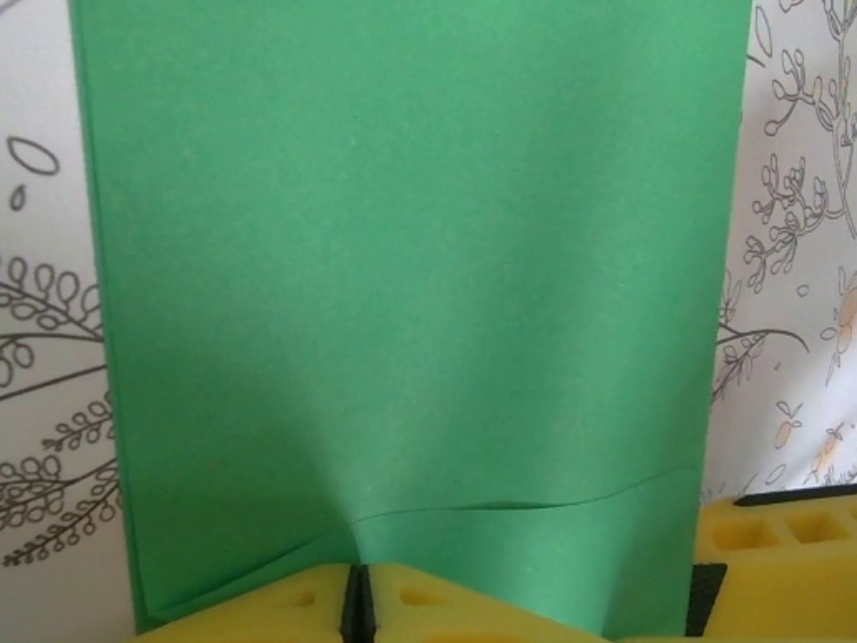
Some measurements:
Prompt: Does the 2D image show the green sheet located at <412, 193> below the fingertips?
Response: No.

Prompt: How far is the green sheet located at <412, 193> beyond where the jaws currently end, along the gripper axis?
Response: That'd be 13 millimeters.

